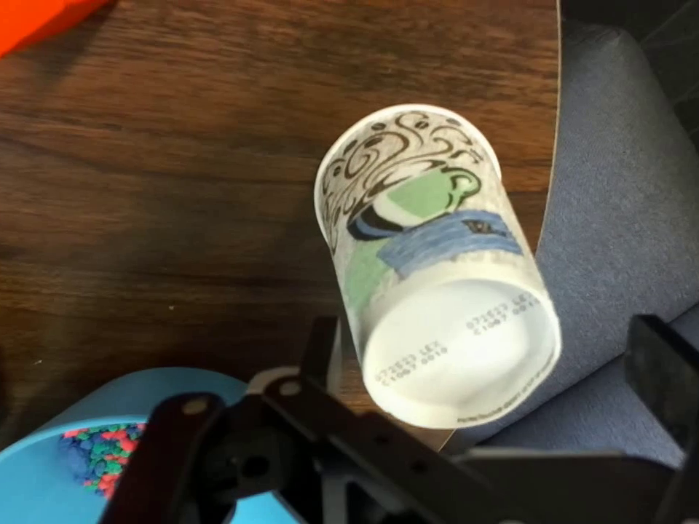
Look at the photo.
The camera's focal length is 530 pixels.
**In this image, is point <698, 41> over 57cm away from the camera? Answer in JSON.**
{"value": true}

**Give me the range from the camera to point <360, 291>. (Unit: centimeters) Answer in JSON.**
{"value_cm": 16.3}

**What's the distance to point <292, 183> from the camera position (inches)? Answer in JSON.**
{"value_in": 9.6}

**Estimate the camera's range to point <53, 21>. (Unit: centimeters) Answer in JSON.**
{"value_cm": 17.6}

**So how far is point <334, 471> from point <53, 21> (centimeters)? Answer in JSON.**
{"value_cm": 16.6}

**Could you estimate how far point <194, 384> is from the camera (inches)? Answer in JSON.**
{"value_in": 10.7}

